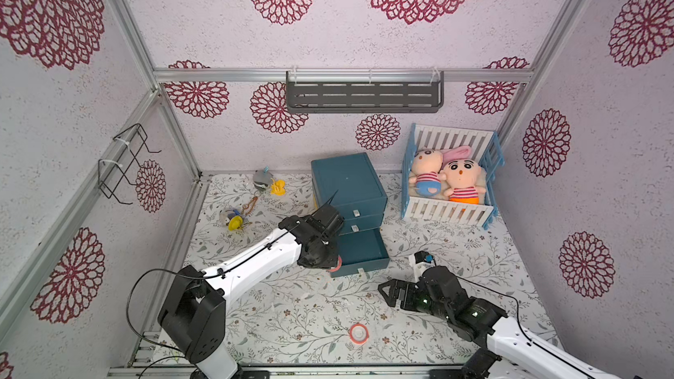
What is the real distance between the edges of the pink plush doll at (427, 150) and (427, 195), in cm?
16.9
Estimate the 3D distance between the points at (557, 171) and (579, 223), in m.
0.173
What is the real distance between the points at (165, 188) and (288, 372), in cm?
73.5
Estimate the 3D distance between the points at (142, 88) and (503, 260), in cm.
126.6
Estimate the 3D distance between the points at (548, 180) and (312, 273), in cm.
78.5
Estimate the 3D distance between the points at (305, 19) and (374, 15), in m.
0.191
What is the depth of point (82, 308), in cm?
70.2
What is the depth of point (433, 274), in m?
0.640
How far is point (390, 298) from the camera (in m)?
0.728
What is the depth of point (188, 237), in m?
1.067
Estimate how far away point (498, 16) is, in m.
0.845
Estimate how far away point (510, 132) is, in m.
1.098
